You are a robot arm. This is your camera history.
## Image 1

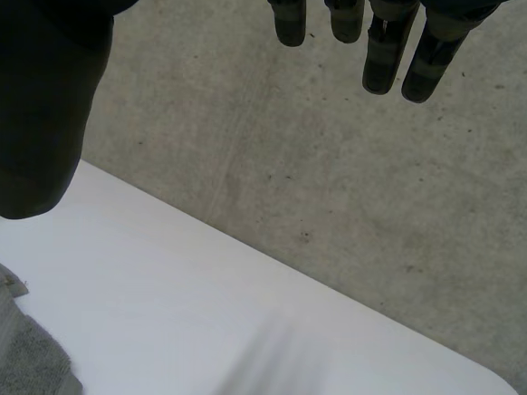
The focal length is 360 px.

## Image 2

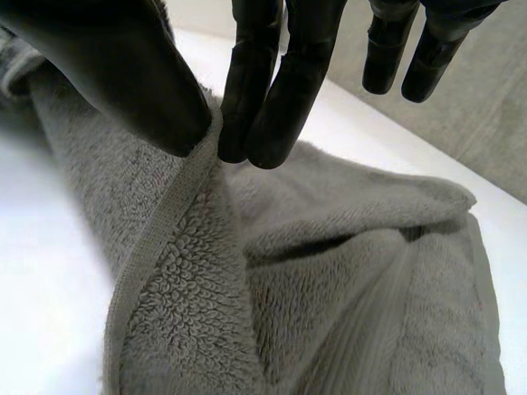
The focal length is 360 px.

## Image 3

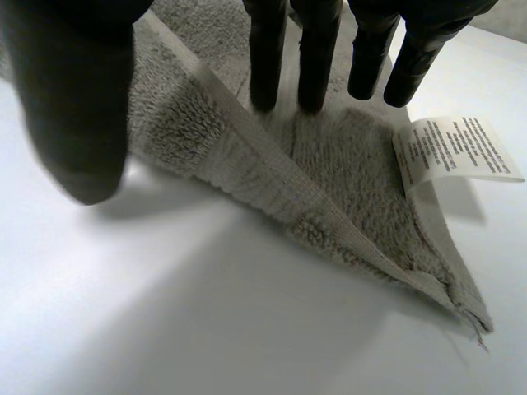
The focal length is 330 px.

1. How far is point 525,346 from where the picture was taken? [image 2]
26.5cm.
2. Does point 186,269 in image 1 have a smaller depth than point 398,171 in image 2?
Nope.
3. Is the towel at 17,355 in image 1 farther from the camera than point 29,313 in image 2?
Yep.
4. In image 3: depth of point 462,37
43.2cm.
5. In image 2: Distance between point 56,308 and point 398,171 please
42.2cm.
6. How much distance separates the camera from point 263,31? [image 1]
67.3cm.
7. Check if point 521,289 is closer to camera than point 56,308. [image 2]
Nope.
